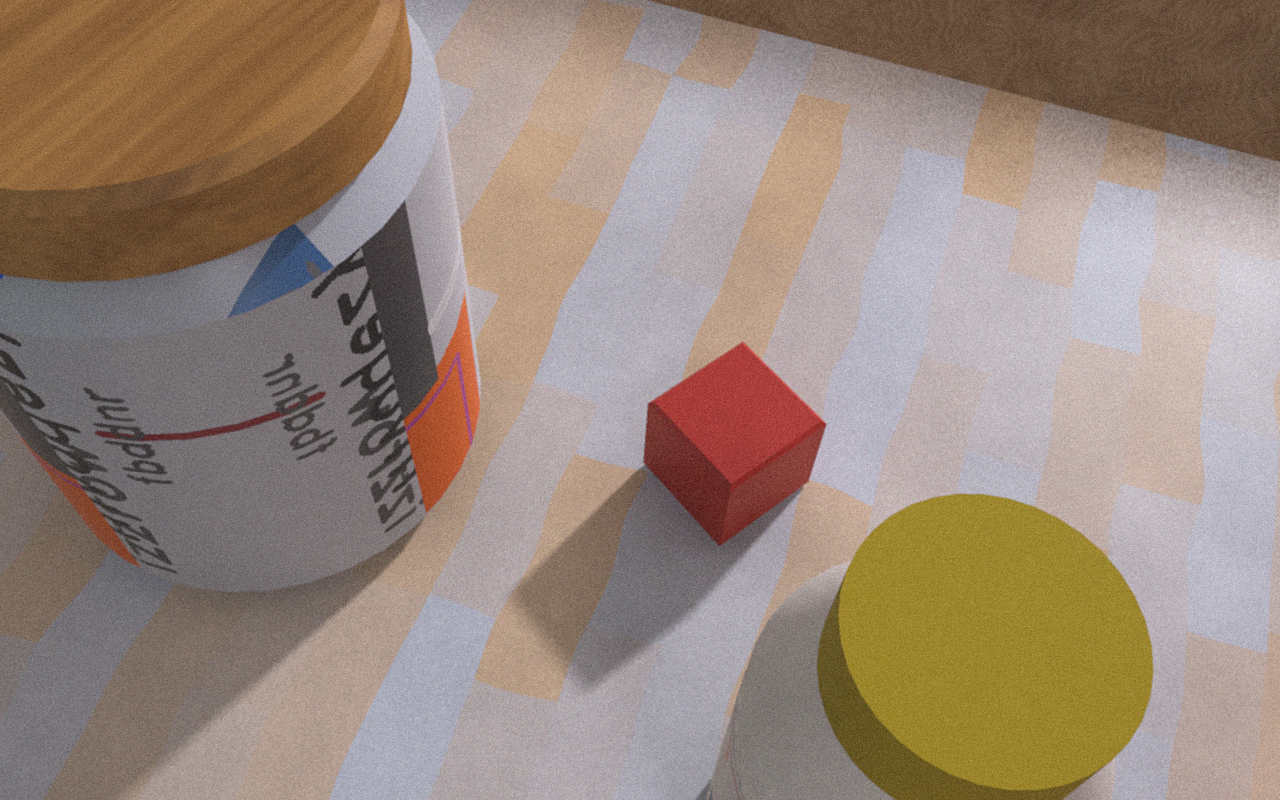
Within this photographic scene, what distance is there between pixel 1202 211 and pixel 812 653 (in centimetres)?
18.8

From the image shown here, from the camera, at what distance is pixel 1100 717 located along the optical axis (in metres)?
0.110

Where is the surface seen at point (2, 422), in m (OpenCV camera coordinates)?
(-0.121, 0.004, 0.225)

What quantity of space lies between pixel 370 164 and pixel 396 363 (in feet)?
0.108

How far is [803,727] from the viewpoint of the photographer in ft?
0.412

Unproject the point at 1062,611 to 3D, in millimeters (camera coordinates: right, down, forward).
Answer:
(41, 20, 115)

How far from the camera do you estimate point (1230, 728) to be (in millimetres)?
201

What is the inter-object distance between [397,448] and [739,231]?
10.2 centimetres

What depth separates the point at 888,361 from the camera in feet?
0.787

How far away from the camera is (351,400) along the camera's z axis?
170 mm

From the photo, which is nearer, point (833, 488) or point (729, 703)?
point (729, 703)

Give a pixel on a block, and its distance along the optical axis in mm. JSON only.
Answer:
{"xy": [731, 442], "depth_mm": 202}

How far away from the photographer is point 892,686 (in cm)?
11.0

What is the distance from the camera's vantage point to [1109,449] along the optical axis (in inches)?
9.07

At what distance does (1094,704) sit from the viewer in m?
0.110

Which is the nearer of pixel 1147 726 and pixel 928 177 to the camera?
pixel 1147 726

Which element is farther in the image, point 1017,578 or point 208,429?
point 208,429
